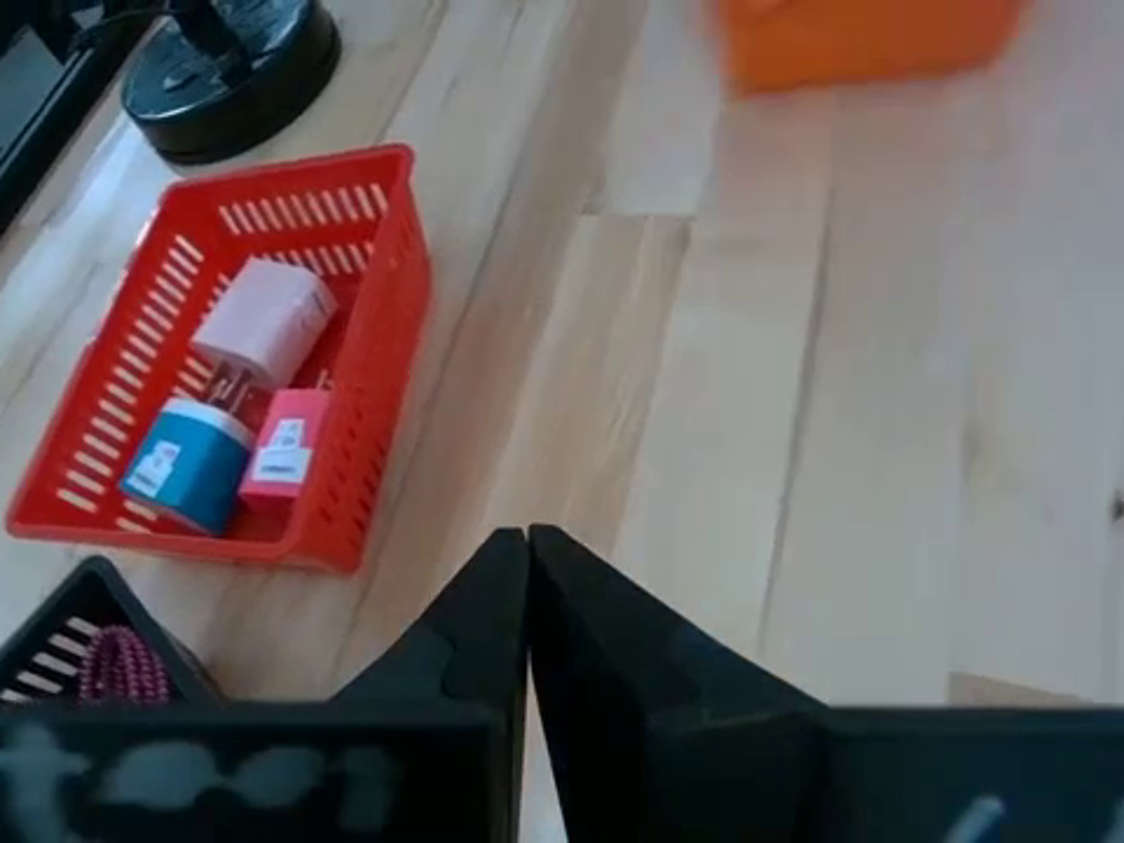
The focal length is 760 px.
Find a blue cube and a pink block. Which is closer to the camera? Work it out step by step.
Blue cube: pixel (188, 460), depth ≈ 26.1 cm
Pink block: pixel (265, 324), depth ≈ 28.8 cm
Compare the depths: 26.1 < 28.8
Closer to the camera: blue cube
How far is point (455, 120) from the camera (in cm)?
35.9
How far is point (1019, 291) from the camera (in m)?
0.226
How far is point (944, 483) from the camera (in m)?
0.206
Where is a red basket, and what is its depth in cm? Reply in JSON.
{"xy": [235, 378], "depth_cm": 28.9}
